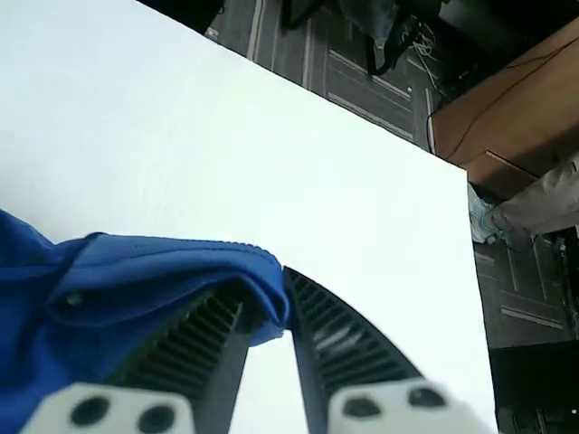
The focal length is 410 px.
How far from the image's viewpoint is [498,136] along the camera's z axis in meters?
1.530

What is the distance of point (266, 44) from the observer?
4.647 ft

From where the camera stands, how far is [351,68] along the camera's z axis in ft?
5.324

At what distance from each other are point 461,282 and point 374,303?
0.466 ft

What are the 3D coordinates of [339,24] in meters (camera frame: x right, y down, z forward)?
(0.174, -0.792, 1.684)

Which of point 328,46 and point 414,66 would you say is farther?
point 414,66

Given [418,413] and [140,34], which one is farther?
[140,34]

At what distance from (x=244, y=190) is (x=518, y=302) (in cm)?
165.5

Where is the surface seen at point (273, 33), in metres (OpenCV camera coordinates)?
(-0.084, -0.655, 1.455)

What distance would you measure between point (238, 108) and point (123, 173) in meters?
0.131

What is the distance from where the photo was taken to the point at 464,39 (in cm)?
206.7

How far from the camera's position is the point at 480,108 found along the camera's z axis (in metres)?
1.618

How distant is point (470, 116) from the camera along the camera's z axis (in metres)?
1.656

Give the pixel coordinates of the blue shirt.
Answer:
(137, 276)

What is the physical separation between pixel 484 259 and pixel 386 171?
135.9cm

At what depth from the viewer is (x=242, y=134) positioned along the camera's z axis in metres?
0.382

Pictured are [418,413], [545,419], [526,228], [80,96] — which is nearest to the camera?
[418,413]

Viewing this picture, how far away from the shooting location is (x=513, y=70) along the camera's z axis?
1523 mm
